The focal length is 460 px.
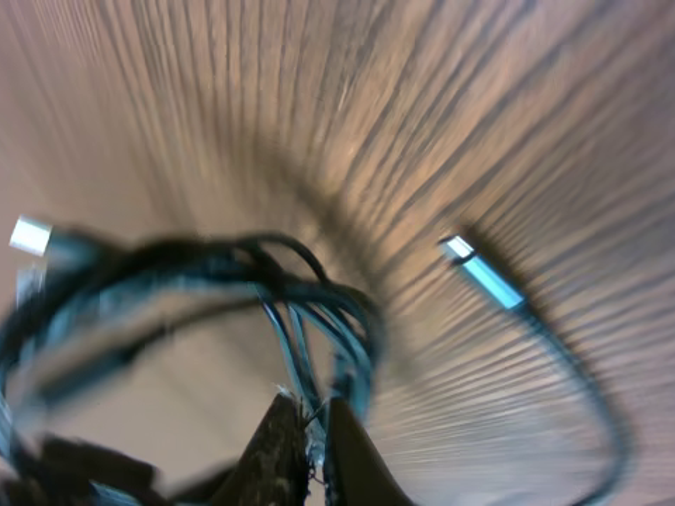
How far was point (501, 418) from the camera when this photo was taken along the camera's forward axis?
0.641ft

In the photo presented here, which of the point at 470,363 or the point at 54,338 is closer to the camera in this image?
the point at 54,338

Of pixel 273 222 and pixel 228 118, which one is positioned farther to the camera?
pixel 273 222

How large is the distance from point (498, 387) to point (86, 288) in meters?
0.16

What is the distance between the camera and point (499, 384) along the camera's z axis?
0.18 m

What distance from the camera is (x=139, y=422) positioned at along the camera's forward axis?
33.06 inches

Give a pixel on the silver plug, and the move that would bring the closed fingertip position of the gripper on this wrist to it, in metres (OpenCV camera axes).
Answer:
(480,274), offset (0.048, -0.028, 0.049)

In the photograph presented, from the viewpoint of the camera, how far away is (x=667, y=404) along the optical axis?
0.13m

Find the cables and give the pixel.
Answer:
(156,267)

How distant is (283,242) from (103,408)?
79.0 centimetres

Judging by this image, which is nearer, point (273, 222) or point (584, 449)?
point (584, 449)

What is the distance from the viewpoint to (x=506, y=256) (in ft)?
0.44

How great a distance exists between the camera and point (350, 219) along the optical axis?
6.68 inches

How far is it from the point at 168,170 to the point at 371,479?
218mm

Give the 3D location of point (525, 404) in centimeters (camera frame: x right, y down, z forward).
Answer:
(7.2, 5.8, 17.7)

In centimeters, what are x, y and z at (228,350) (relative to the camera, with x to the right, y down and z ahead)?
(-10.2, 9.1, 42.2)

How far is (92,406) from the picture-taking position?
0.82m

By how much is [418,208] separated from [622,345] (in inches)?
2.70

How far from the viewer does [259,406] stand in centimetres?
49.8
